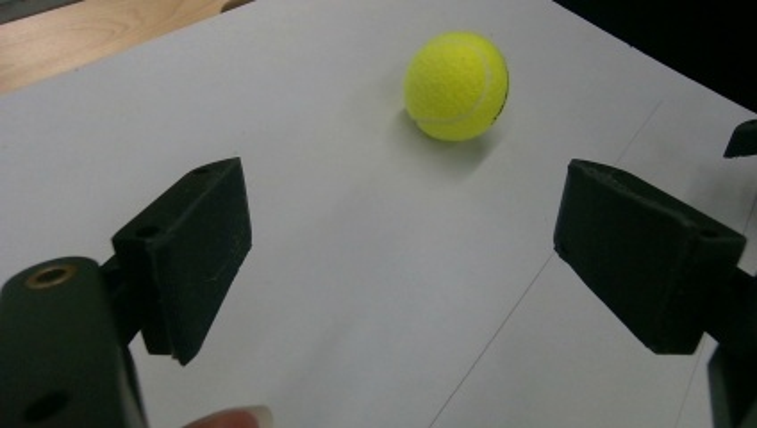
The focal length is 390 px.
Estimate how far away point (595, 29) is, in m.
0.388
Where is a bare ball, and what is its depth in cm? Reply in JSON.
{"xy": [456, 86], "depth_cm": 22.0}
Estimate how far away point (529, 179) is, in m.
0.262
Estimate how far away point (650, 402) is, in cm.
19.5
